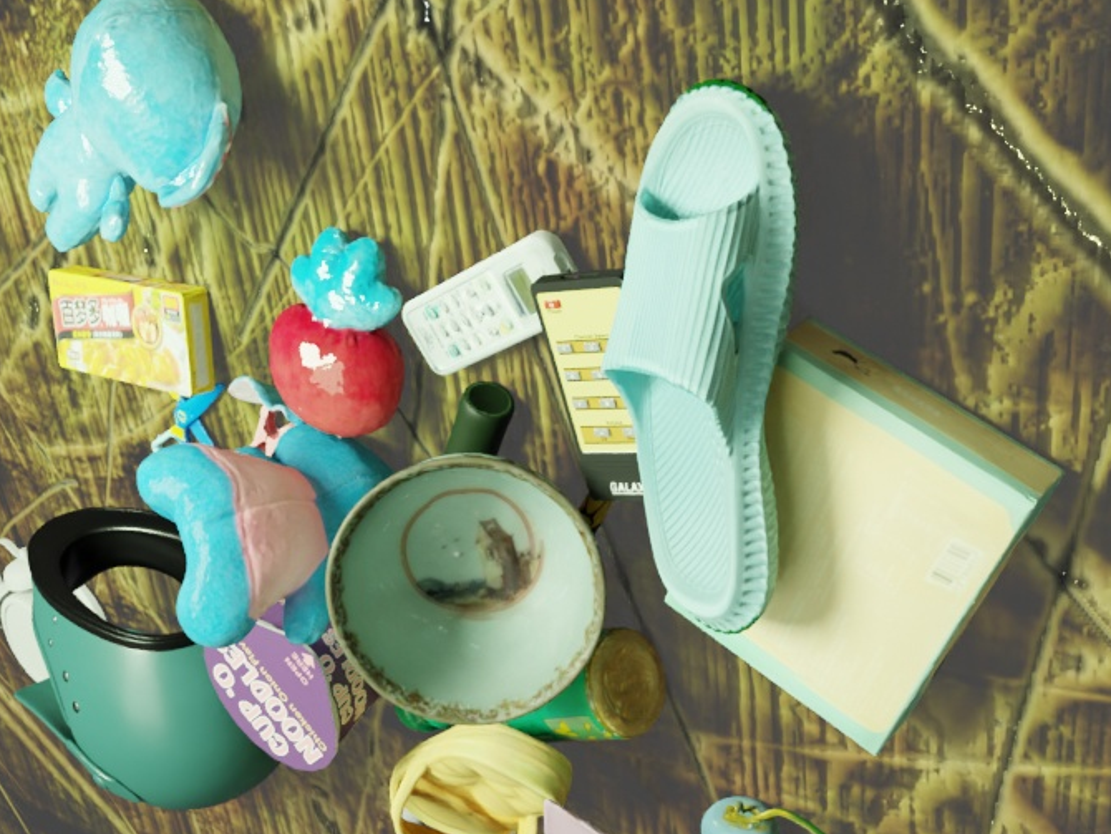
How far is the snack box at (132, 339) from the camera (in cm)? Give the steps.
Opposite edges: (52, 318), (212, 345)
Physical span ≈ 11.7 cm
Span in pixels = √((212 - 52)² + (345 - 318)²) = 162 px
Focal length ≈ 1520 px
Depth = focal length × physical span / span in pixels = 1520 × 11.7 / 162 = 109.8 cm
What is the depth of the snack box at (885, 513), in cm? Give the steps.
Opposite edges: (935, 391), (758, 673)
Physical span ≈ 16.9 cm
Span in pixels = √((935 - 758)² + (673 - 391)²) = 333 px
Depth = focal length × physical span / span in pixels = 1520 × 16.9 / 333 = 77.1 cm
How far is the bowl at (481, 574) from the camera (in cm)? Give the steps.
Opposite edges: (324, 586), (604, 586)
Physical span ≈ 16.5 cm
Span in pixels = 604 - 324 = 280 px
Depth = focal length × physical span / span in pixels = 1520 × 16.5 / 280 = 89.6 cm
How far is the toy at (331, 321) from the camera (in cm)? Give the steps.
Opposite edges: (336, 227), (336, 436)
Physical span ≈ 12.9 cm
Span in pixels = 436 - 227 = 209 px
Depth = focal length × physical span / span in pixels = 1520 × 12.9 / 209 = 93.8 cm
